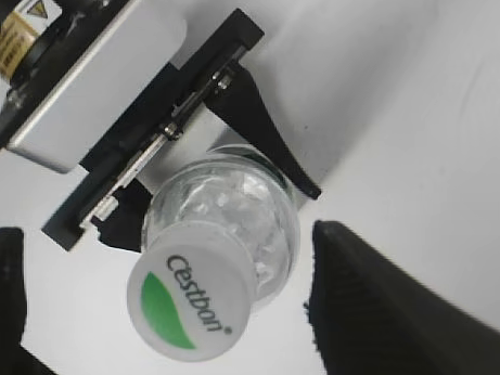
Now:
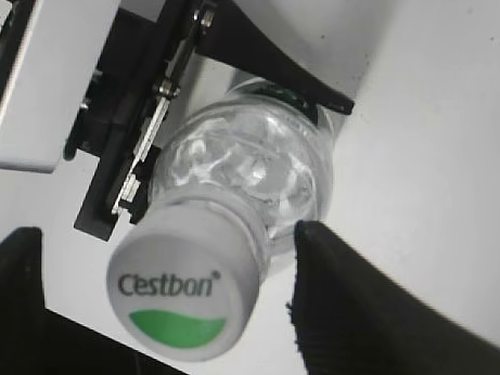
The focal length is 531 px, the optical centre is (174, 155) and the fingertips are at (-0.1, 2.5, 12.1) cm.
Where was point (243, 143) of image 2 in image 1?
[238, 195]
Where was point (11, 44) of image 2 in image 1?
[71, 53]
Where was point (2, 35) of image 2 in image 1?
[46, 36]
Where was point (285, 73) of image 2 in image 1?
[275, 147]
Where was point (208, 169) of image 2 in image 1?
[207, 210]
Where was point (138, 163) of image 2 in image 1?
[119, 187]
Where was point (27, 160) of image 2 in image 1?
[50, 157]
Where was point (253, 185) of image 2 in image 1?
[243, 232]
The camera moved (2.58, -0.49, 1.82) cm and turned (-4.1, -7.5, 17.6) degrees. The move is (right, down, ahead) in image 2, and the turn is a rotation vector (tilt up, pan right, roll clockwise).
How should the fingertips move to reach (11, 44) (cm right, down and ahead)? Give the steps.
Match in image 1: (71, 53)
Lens distortion: small
With the camera's turn undone = (71, 53) rotated by (4.1, 7.5, -17.6) degrees = (108, 41)
Shift in x = 108 - 11 = 97 px
Pixels from centre = 108 - 174 = -66 px
Depth = (focal length × move right - pixels from centre × move ahead) / shift = (531 × 2.58 - (-66) × 1.82) / 97 = (1369.98 - (-120.12)) / 97 = 1490.1 / 97 = 15.4 cm
Right of the camera = (x - centre x) × depth / focal length = (11 - 174) × 15.4 / 531 = -4.7 cm
Down from the camera = (y - centre y) × depth / focal length = (44 - 155) × 15.4 / 531 = -3.2 cm
Offset = (right, down, depth) - fingertips = (-4.7, -3.2, 15.4) - (-0.1, 2.5, 12.1) = (-4.6, -5.7, 3.3) cm
Between the fingers? no
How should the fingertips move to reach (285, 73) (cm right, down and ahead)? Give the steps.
Match in image 1: (275, 147)
Lens distortion: small
With the camera's turn undone = (275, 147) rotated by (4.1, 7.5, -17.6) degrees = (336, 66)
Shift in x = 336 - 285 = 51 px
Pixels from centre = 336 - 174 = 162 px
Depth = (focal length × move right - pixels from centre × move ahead) / shift = (531 × 2.58 - 162 × 1.82) / 51 = (1369.98 - 294.84) / 51 = 1075.14 / 51 = 21.1 cm
Right of the camera = (x - centre x) × depth / focal length = (285 - 174) × 21.1 / 531 = 4.4 cm
Down from the camera = (y - centre y) × depth / focal length = (73 - 155) × 21.1 / 531 = -3.3 cm
Offset = (right, down, depth) - fingertips = (4.4, -3.3, 21.1) - (-0.1, 2.5, 12.1) = (4.5, -5.8, 9.0) cm
Between the fingers? no
